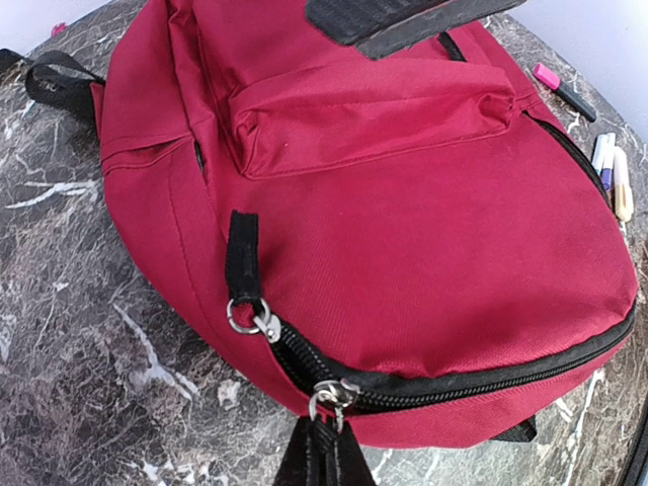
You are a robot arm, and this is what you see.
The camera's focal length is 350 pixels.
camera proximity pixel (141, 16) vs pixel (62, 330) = pixel (62, 330)
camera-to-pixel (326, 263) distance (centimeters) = 17
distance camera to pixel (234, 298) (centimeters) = 12
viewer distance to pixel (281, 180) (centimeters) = 20
